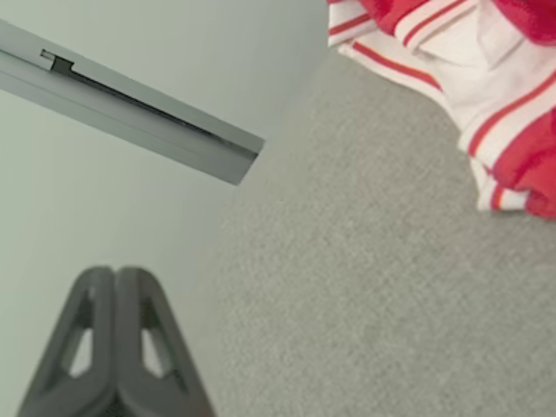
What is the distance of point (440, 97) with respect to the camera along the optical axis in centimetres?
29.4

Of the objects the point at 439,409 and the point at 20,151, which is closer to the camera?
the point at 439,409

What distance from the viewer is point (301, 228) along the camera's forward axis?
1.155ft

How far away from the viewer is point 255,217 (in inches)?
16.35

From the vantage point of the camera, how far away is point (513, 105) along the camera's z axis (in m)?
0.229

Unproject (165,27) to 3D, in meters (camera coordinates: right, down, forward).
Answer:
(-0.114, -0.183, 0.695)

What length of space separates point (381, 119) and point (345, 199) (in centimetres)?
4.0

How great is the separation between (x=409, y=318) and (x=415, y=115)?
3.68 inches

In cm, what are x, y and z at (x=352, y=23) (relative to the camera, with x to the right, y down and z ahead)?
(3.1, -8.4, 33.2)

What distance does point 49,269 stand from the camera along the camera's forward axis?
82.2cm

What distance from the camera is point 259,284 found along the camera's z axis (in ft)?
1.200

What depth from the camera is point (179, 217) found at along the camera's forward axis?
82.1 centimetres

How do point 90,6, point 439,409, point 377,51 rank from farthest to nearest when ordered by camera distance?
point 90,6 → point 377,51 → point 439,409

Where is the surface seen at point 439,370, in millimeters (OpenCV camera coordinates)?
(50, 52, 236)

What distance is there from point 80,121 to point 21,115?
0.209 ft

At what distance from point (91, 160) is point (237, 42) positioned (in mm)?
203

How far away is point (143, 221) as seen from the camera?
2.667 feet

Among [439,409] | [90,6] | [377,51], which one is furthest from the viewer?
[90,6]

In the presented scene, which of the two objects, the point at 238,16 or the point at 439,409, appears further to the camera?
the point at 238,16

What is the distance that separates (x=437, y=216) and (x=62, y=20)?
519 mm

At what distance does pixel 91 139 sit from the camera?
74.3 centimetres

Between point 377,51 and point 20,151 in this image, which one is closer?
point 377,51
